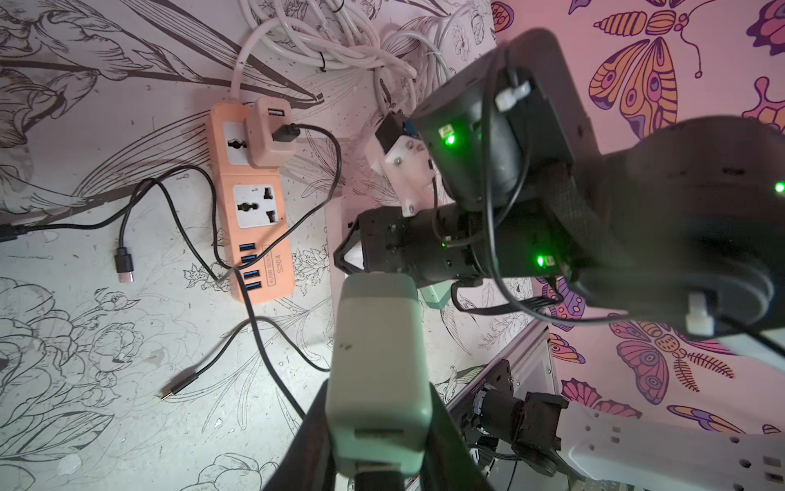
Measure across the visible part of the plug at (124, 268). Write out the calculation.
Actual span ≈ 2.5 cm
Edges: (122, 247), (126, 282)
Apparent span = √((126 - 122)² + (282 - 247)²) = 35 px
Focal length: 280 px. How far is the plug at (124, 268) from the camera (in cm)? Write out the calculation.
Depth = focal length × actual span / apparent span = 280 × 2.5 / 35 = 20.0 cm
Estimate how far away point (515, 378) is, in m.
0.551
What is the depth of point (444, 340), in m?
0.431
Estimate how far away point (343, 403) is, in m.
0.064
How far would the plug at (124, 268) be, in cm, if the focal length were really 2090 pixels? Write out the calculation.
Depth = focal length × actual span / apparent span = 2090 × 2.5 / 35 = 149.3 cm
